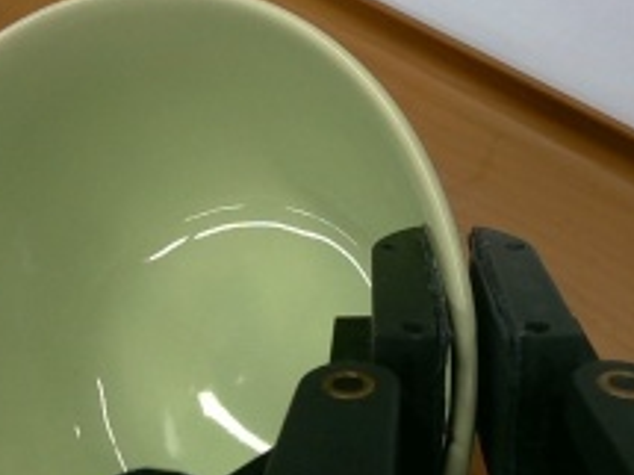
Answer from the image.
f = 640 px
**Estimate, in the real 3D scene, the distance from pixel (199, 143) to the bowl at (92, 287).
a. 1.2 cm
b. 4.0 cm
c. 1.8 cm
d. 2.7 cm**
b

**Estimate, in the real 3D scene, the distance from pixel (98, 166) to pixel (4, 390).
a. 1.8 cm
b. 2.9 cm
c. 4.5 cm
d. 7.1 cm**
c

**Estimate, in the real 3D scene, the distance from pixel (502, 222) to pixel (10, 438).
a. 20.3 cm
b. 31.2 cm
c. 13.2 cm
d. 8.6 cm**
c

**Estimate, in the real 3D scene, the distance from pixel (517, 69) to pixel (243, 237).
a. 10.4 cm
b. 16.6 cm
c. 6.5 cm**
a

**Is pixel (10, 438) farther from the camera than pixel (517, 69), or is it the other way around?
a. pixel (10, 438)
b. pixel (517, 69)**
b

